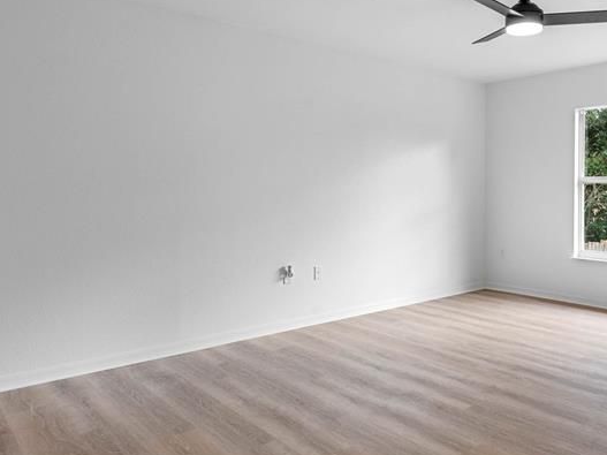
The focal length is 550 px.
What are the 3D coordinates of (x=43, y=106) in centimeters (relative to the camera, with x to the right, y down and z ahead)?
(-161, -79, 381)

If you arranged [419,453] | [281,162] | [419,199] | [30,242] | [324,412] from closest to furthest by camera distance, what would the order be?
[419,453] < [324,412] < [30,242] < [281,162] < [419,199]

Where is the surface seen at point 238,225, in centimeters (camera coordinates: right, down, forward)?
(-48, -3, 462)

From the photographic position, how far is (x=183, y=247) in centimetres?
438

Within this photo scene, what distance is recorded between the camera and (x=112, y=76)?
4.04 meters

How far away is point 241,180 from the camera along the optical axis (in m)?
4.62

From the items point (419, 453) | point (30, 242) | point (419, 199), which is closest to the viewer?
point (419, 453)

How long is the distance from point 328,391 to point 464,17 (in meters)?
2.82

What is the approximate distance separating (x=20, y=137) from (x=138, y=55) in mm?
947

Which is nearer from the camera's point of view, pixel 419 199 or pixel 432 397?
pixel 432 397

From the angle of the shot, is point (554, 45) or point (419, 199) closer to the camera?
point (554, 45)

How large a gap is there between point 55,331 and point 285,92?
2.44 m

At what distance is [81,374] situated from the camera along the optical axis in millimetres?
4010

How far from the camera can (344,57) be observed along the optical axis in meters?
5.12

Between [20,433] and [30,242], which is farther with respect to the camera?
[30,242]

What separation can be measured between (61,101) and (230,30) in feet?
4.52

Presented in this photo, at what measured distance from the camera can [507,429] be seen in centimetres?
271

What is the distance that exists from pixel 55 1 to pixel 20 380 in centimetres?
239

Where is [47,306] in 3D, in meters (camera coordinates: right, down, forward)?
(-1.57, 0.48, 3.90)

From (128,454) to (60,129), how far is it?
2.13 metres

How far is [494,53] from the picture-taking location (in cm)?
485

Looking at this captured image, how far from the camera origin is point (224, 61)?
176 inches

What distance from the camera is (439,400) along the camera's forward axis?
3.15 m
